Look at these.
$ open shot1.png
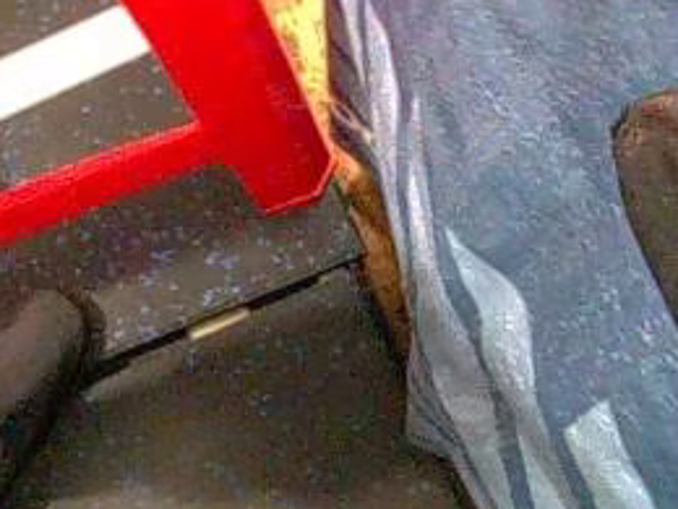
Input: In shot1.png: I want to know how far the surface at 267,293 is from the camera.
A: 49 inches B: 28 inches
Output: B: 28 inches
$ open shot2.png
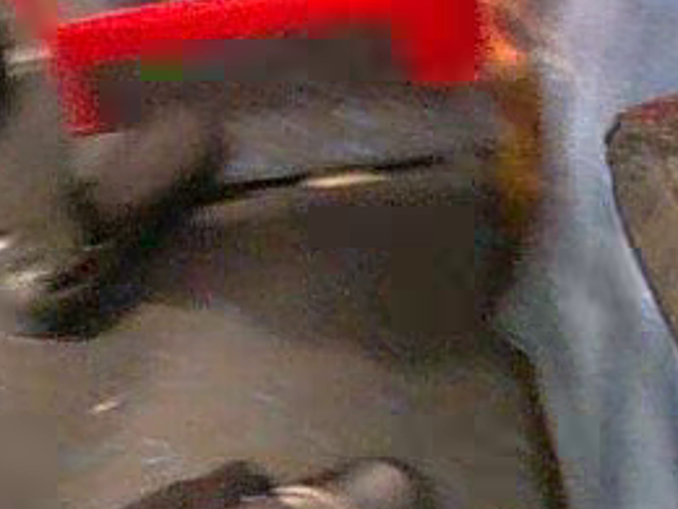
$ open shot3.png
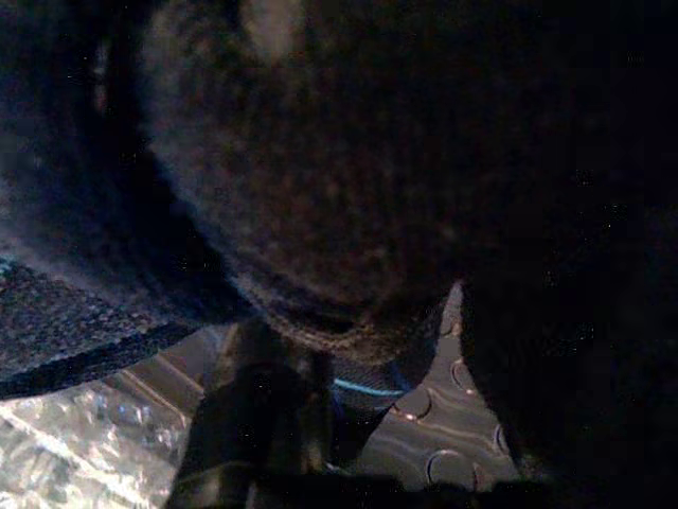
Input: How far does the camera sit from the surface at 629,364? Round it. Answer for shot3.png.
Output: 2 inches
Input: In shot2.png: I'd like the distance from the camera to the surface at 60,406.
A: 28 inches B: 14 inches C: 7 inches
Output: A: 28 inches
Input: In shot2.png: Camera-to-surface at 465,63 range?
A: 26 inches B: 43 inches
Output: A: 26 inches
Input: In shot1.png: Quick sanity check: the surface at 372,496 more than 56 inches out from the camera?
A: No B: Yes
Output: A: No
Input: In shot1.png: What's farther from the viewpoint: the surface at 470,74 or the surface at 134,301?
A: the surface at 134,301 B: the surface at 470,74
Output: A: the surface at 134,301
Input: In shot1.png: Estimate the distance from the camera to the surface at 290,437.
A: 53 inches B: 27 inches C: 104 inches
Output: B: 27 inches
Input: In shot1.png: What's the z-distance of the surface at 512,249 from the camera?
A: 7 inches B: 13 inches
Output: B: 13 inches
